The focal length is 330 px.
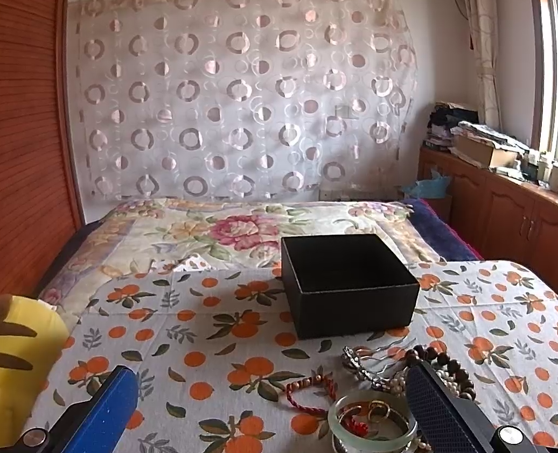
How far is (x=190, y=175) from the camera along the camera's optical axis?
214.2 centimetres

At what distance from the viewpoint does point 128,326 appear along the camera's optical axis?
331 millimetres

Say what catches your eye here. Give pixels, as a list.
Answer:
- red cord bracelet (310, 395)
- pale green bangle (372, 432)

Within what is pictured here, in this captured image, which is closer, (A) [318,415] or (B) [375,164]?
(A) [318,415]

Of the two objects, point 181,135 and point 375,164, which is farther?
point 375,164

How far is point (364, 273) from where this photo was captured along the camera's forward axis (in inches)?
16.47

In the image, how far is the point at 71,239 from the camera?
110.6cm

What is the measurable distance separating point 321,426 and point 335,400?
3.0cm

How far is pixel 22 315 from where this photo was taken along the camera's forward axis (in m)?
0.416

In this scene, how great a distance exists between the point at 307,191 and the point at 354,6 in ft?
4.501

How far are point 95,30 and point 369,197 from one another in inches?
88.25

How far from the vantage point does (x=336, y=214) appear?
1.404 m

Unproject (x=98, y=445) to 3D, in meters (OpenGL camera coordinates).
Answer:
(-0.050, -0.058, -0.066)

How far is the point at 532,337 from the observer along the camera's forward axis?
0.993ft

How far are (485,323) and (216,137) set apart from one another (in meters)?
1.983

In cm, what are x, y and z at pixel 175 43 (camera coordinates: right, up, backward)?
(-63.5, 118.7, -181.2)

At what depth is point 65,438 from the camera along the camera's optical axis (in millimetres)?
56

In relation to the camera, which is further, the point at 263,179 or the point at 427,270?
the point at 263,179
